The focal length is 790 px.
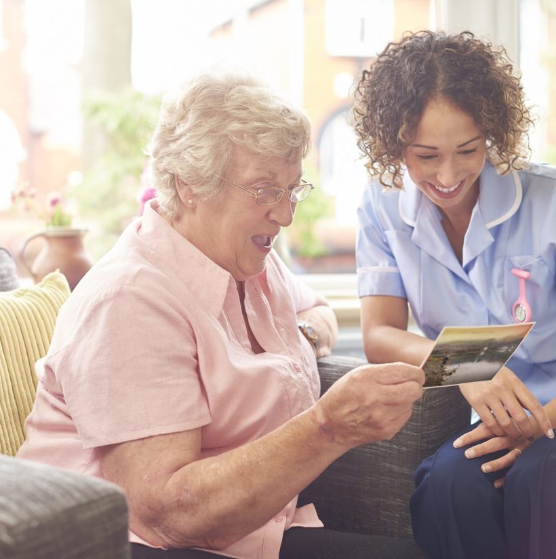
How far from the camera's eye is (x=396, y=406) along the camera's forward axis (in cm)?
113

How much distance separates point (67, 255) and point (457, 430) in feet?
3.95

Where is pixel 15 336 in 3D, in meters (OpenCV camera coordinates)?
(-0.50, 0.11, 1.52)

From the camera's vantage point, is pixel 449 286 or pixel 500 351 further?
pixel 449 286

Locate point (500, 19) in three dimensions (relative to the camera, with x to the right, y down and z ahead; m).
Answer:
(0.80, -0.94, 2.85)

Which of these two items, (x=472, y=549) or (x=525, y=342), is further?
(x=525, y=342)

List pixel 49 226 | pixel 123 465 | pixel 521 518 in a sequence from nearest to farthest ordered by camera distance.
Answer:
pixel 123 465
pixel 521 518
pixel 49 226

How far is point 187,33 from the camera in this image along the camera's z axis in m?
3.05

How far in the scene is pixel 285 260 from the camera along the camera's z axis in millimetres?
2787

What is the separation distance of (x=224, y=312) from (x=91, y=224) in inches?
66.5

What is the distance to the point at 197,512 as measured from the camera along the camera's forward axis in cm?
115

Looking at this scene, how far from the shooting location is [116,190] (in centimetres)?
297

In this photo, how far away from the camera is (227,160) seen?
1373mm

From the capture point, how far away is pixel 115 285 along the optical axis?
4.08 feet

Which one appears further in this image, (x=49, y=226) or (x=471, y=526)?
(x=49, y=226)

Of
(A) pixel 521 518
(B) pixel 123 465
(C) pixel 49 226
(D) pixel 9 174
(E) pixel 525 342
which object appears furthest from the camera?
(D) pixel 9 174

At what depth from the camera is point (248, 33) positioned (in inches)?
123

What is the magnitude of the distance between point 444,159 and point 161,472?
90cm

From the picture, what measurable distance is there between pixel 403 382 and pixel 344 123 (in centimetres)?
223

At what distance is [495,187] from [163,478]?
1.04m

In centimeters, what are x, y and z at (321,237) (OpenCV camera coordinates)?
(18, -17, 320)

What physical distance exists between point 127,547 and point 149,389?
1.05 ft

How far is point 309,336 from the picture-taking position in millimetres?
1760
